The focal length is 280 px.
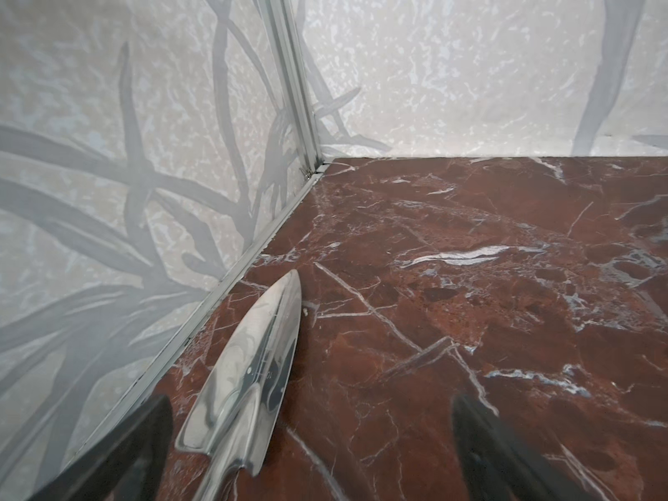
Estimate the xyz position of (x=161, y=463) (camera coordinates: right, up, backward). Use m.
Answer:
(-0.054, -0.062, -0.084)

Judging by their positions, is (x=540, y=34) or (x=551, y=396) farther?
(x=540, y=34)

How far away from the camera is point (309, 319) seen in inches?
10.37

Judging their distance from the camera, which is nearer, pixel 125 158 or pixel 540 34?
pixel 125 158

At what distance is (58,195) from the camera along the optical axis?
0.752 feet

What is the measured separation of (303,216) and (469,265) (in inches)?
8.25

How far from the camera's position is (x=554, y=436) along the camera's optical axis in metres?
0.17

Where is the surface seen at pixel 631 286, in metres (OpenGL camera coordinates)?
(0.225, -0.025, -0.232)

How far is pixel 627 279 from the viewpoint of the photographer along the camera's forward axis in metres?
0.24

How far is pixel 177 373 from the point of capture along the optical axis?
0.809 ft

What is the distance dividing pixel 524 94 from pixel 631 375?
0.32m

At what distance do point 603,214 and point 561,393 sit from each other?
0.19 meters

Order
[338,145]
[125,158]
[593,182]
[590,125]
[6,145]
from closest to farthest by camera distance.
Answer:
[6,145]
[125,158]
[593,182]
[590,125]
[338,145]

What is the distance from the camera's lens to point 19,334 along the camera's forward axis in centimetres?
21.5

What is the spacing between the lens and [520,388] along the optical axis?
19.4 centimetres

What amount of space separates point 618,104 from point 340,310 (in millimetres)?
390

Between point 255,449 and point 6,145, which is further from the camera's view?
point 6,145

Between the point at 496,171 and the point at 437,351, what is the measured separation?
255 mm

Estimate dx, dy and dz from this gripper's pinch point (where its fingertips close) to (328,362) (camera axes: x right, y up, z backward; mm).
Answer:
(3, -35, -136)

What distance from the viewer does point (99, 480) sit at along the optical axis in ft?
0.20

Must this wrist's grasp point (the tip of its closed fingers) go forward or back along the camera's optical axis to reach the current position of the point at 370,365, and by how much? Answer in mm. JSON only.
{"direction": "forward", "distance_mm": 128}

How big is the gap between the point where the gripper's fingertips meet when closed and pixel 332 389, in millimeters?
129

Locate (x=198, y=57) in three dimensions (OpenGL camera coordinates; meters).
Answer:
(-0.163, 0.217, -0.326)

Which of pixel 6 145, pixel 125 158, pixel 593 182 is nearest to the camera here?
pixel 6 145

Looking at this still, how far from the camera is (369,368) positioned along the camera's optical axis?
220 mm

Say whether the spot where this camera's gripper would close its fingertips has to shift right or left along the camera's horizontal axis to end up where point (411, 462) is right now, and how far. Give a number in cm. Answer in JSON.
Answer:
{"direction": "right", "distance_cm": 5.4}

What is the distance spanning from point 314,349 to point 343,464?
81 mm
